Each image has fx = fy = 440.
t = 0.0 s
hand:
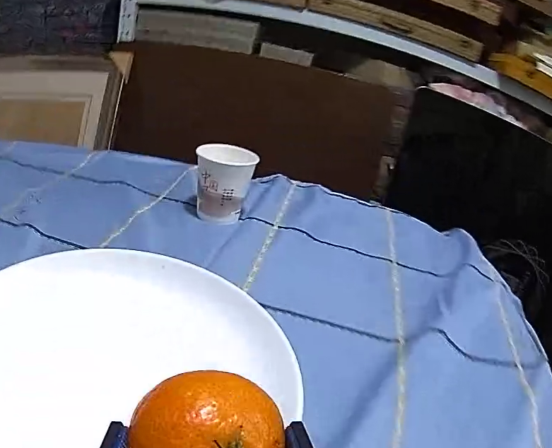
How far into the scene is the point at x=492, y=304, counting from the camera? 485 millimeters
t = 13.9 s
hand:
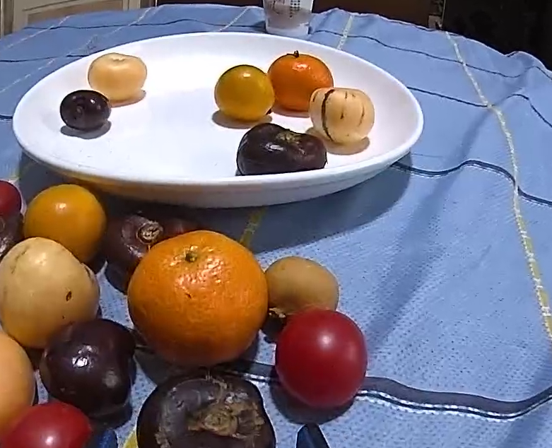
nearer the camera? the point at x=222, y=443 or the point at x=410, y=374 the point at x=222, y=443
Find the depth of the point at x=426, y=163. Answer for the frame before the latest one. 1225 millimeters
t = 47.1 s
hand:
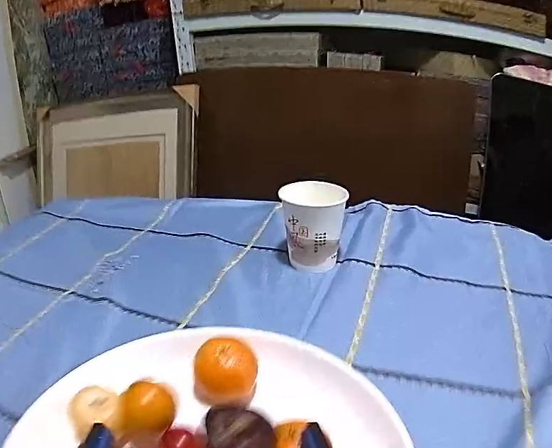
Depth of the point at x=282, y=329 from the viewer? 387 millimeters
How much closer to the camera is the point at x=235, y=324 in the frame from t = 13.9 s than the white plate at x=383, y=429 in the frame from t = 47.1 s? 115 millimeters
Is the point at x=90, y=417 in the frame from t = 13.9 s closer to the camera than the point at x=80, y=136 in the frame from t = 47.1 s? yes
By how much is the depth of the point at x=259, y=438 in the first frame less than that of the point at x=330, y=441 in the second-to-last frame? 28 millimeters
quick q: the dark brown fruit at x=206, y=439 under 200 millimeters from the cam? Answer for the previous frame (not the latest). yes
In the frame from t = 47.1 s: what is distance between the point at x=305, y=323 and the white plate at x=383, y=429 161 millimeters
